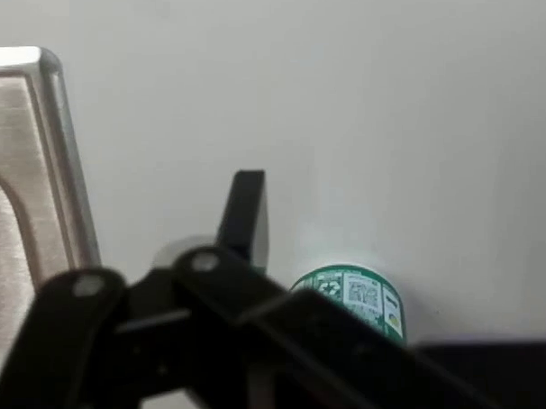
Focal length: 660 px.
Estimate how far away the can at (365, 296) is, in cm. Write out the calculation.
Actual size ≈ 4.4 cm
Endpoints: (313, 270), (403, 315)
Size in pixels = √((403 - 313)² + (315 - 270)²) = 101 px
Depth = focal length × actual size / size in pixels = 660 × 4.4 / 101 = 28.8 cm
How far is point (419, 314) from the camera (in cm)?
31.3
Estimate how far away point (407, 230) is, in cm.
29.4
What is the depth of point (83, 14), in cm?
26.2
